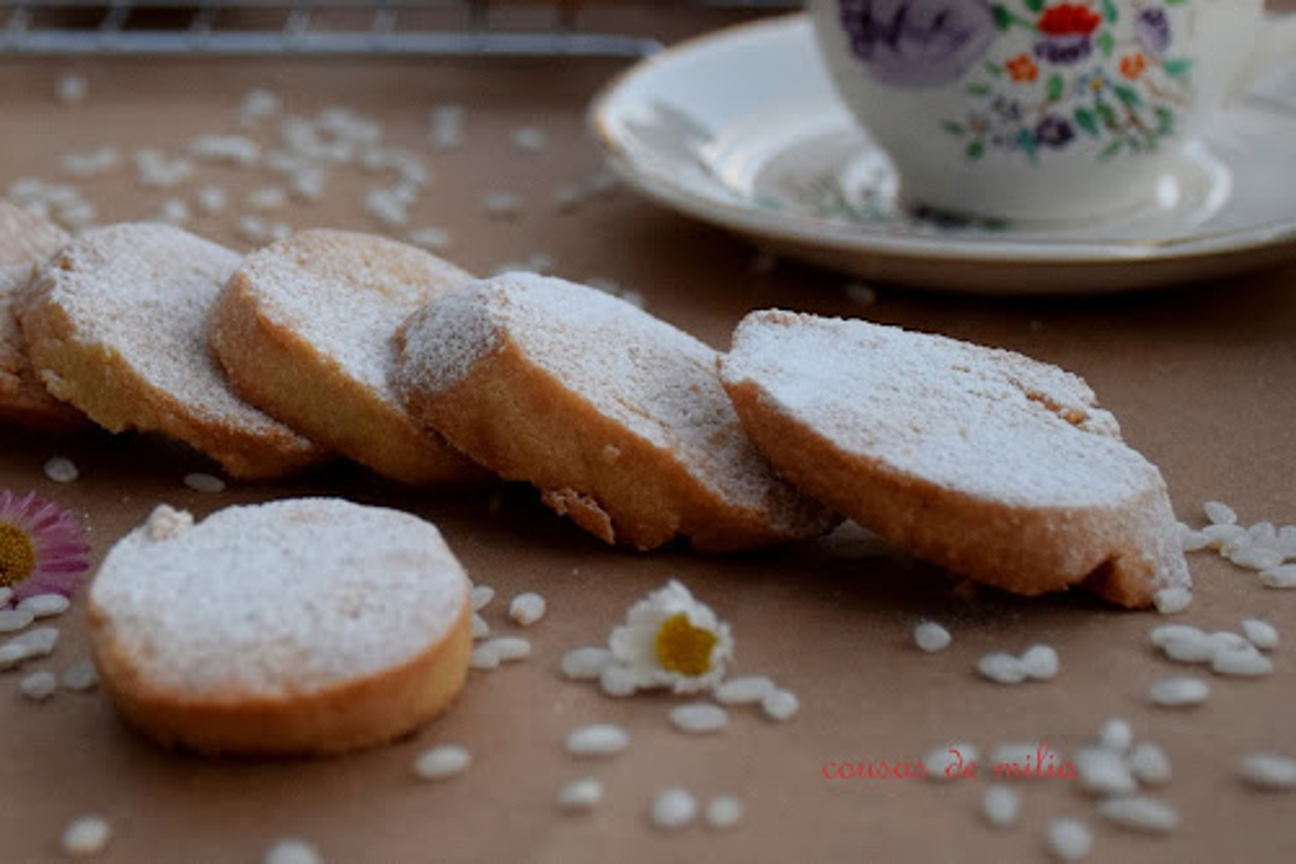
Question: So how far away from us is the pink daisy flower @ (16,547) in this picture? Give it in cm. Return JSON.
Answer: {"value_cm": 37.5}

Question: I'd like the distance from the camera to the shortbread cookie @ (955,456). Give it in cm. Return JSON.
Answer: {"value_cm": 36.5}

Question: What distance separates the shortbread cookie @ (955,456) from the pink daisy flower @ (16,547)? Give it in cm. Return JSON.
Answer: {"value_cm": 11.5}

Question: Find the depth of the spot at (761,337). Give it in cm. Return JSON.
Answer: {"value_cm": 38.6}

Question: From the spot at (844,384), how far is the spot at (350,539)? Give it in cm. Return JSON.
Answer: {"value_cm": 6.5}

